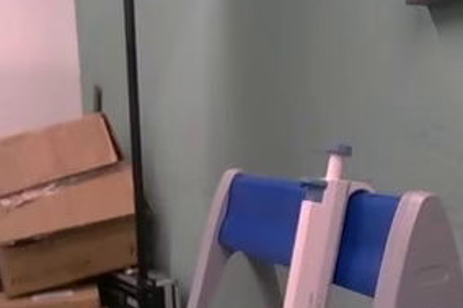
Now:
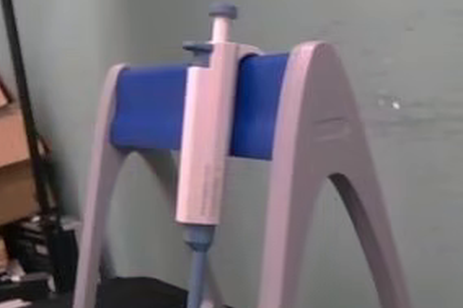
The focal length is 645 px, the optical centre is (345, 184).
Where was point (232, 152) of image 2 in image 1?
[334, 280]
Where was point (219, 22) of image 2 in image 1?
[333, 159]
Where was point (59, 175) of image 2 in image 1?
[156, 231]
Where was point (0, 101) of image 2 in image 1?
[112, 159]
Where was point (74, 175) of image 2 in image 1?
[169, 233]
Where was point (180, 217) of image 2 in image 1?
out of view
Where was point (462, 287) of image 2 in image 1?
out of view
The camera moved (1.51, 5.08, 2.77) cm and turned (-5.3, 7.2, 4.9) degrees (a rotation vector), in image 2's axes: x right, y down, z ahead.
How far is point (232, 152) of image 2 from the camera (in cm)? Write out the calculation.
In image 1: (334, 280)
Lens distortion: small
With the camera's turn undone = (334, 280) rotated by (5.3, -7.2, -4.9) degrees = (259, 224)
Disparity in y = 224 - 152 = 72 px
Pixels from centre = 224 - 184 = 40 px
Depth = (focal length * move down - pixels from centre * move ahead) / disparity = (645 * 5.08 - 40 * 2.77) / 72 = (3276.6 - 110.8) / 72 = 3165.8 / 72 = 44.0 cm
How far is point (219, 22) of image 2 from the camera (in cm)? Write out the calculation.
In image 1: (333, 159)
Lens distortion: small
With the camera's turn undone = (333, 159) rotated by (5.3, -7.2, -4.9) degrees = (246, 103)
Disparity in y = 103 - 22 = 81 px
Pixels from centre = 103 - 184 = -81 px
Depth = (focal length * move down - pixels from centre * move ahead) / disparity = (645 * 5.08 - (-81) * 2.77) / 81 = (3276.6 - (-224.37)) / 81 = 3500.97 / 81 = 43.2 cm
